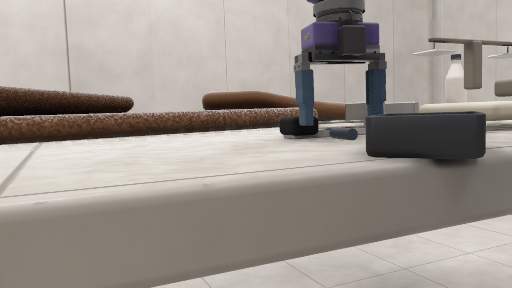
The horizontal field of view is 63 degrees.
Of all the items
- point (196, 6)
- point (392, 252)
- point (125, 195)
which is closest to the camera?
point (125, 195)

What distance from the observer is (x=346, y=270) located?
2.049m

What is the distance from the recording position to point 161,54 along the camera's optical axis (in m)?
2.733

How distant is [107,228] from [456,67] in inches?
59.38

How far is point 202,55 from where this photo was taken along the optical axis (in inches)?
112.14

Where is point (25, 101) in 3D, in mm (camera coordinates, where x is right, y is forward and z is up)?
(-590, 1080, 109)

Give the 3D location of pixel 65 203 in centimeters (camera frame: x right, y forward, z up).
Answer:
(-10.1, 22.3, -3.1)

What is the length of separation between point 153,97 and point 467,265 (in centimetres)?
202.8

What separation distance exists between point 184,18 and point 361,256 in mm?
1841

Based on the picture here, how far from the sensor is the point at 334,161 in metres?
0.336

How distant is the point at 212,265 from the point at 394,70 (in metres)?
3.574

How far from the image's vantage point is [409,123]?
1.099ft

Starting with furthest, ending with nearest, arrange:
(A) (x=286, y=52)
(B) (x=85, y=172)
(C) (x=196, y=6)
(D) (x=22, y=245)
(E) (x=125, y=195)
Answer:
(A) (x=286, y=52), (C) (x=196, y=6), (B) (x=85, y=172), (E) (x=125, y=195), (D) (x=22, y=245)

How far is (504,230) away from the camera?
2604mm

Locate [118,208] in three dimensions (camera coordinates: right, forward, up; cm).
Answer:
(-7.6, 23.2, -3.5)

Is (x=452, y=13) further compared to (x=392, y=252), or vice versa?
(x=452, y=13)

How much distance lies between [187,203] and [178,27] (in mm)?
2687

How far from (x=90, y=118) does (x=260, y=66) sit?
90.91 inches

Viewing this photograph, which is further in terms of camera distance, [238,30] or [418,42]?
[418,42]

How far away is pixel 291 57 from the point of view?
3.135m

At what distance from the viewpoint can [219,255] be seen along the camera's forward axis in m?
0.258

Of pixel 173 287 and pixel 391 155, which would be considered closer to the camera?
pixel 391 155

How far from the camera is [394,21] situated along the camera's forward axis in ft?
11.567
